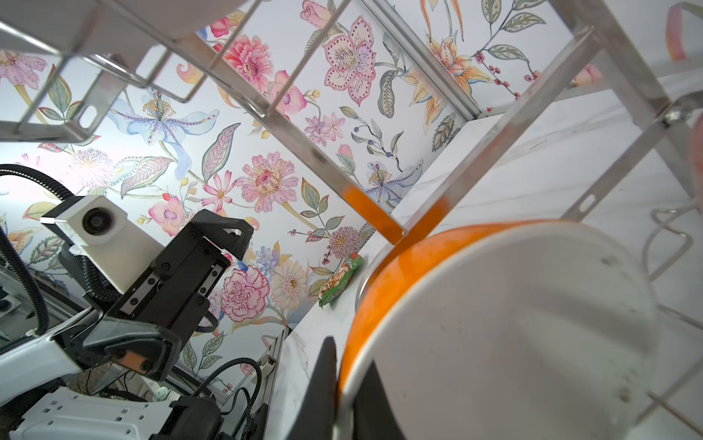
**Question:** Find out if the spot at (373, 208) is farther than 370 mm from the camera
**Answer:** No

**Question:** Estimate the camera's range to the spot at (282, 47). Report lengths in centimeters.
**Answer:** Approx. 56.8 cm

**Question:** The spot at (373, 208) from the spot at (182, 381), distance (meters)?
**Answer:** Approx. 0.846 m

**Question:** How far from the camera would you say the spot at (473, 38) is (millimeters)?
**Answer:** Approx. 468 mm

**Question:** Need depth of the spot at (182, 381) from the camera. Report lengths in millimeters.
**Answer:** Approx. 700 mm

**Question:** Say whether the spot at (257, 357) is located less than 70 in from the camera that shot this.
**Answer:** Yes

